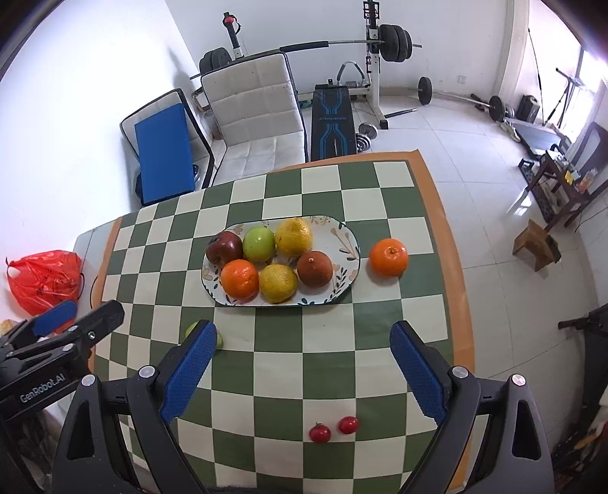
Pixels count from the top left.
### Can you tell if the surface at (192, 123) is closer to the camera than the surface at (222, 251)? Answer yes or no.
no

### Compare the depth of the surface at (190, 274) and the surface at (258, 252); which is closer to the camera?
the surface at (258, 252)

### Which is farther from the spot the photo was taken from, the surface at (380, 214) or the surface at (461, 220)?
the surface at (461, 220)

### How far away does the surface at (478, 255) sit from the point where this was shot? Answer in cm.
101.6 centimeters

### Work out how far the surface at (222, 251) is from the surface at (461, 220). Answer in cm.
130.7 centimeters

